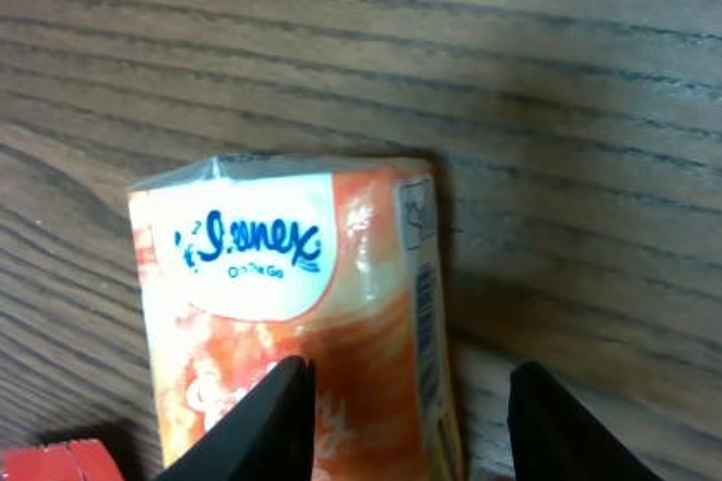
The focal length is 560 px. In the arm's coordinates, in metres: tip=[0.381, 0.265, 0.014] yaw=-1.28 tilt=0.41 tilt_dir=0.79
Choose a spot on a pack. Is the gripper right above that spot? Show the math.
Pack: pixel (285, 290)
Where the gripper would land: (416, 388)
Error right in the picture ≈ -0.021 m
Error up in the picture ≈ 0.017 m
Picture right, in the arm's axes = (cos(yaw), sin(yaw)) = (cos(-1.28), sin(-1.28)) = (0.287, -0.958)
Picture up, in the arm's axes = (-sin(yaw), cos(yaw)) = (0.958, 0.287)
Move = error right × picture right + error up × picture up = -0.021 × (0.287, -0.958) + 0.017 × (0.958, 0.287) = (0.010, 0.025) m
New position = tip + move = (0.381, 0.265) + (0.010, 0.025) = (0.391, 0.290) m
Distance to move = √(0.010² + 0.025²) = 0.027 m
Lined up (within 0.02 m)? 0.027 ≥ 0.02, so no
